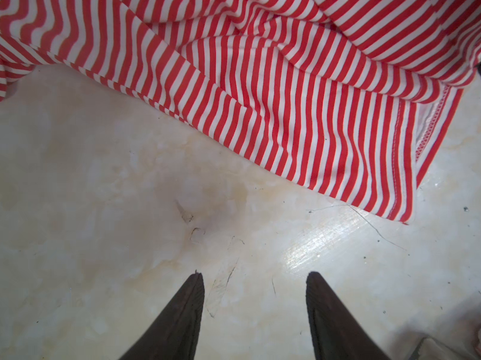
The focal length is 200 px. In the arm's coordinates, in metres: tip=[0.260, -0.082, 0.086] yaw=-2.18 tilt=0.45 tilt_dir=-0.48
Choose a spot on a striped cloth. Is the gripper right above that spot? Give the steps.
Striped cloth: pixel (324, 86)
Spot straight below the gripper: (255, 234)
Offset right in the image ≈ 0.058 m
Offset up in the image ≈ 0.116 m
Image right, in the arm's axes = (cos(yaw), sin(yaw)) = (cos(-2.18), sin(-2.18)) = (-0.572, -0.820)
Image up, in the arm's axes = (-sin(yaw), cos(yaw)) = (0.820, -0.572)
Move = offset right · image right + offset up · image up = 0.058 · (-0.572, -0.820) + 0.116 · (0.820, -0.572) = (0.062, -0.114) m
Target = tip + move = (0.260, -0.082) + (0.062, -0.114) = (0.322, -0.196) m
Length of the move = √(0.062² + (-0.114)²) = 0.130 m
Lined up (within 0.02 m)? 0.130 ≥ 0.02, so no
